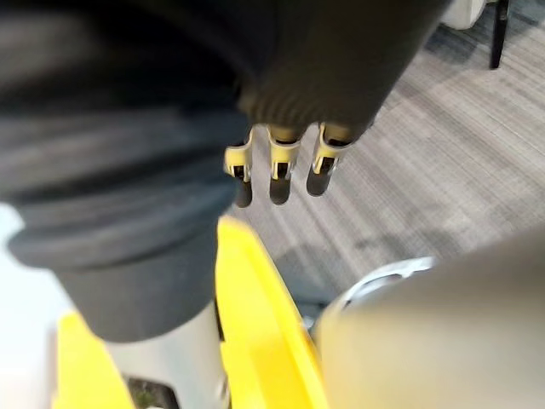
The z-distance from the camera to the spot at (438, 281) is 127mm.
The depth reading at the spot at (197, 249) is 61mm.
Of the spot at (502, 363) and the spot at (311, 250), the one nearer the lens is the spot at (502, 363).
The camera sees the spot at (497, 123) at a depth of 525mm.
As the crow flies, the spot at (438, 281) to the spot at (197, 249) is 124mm.
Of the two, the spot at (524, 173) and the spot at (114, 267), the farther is the spot at (524, 173).
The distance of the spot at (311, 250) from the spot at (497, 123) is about 472mm.
